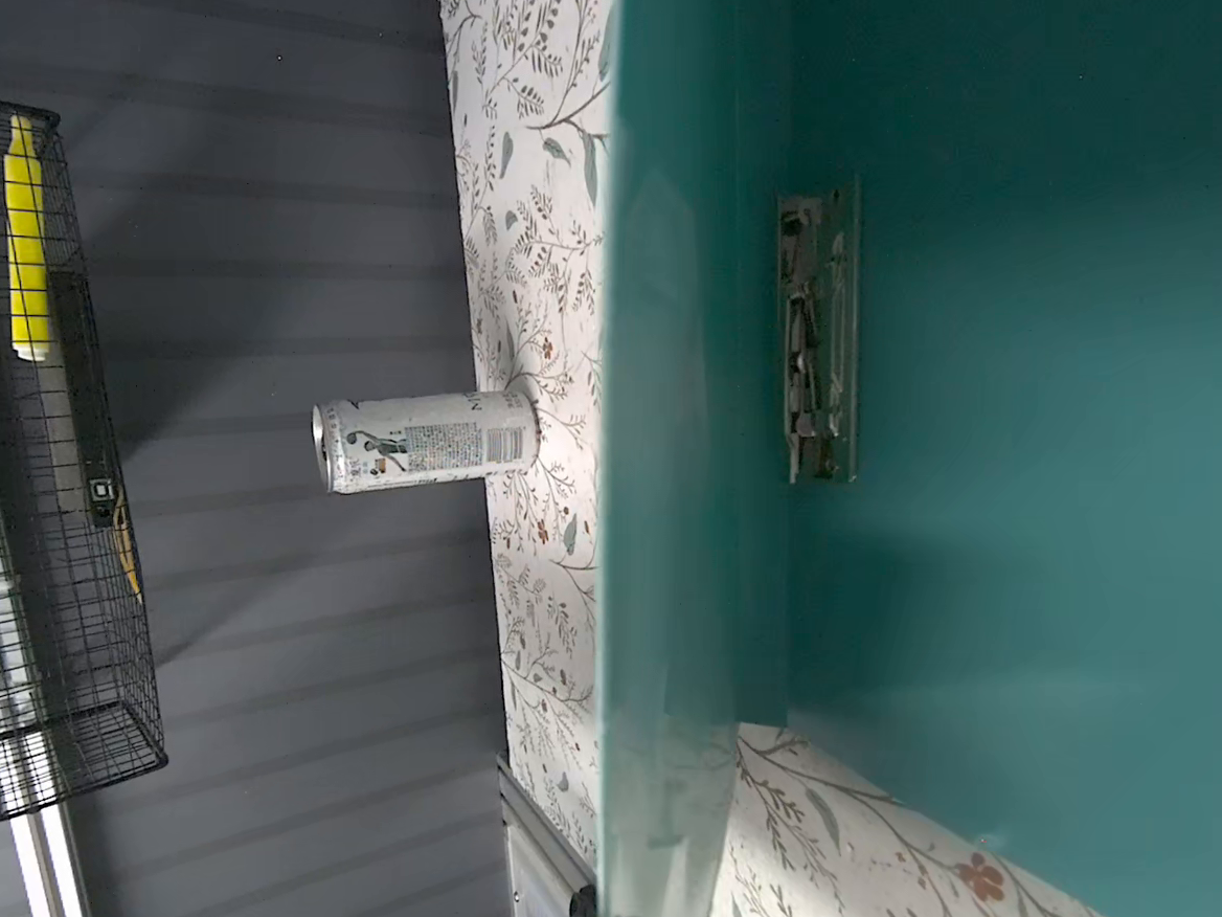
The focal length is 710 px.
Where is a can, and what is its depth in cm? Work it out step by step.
Pixel: (472, 432)
Edge pixels: (317, 449), (536, 425)
Apparent size = sqrt((536 - 317)^2 + (449 - 425)^2) = 220 px
Real size: about 14.6 cm
Distance = focal length * real size / apparent size = 710 * 14.6 / 220 = 47.1 cm
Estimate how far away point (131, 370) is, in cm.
53.8
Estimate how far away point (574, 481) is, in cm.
46.8
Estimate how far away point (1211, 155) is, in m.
0.15
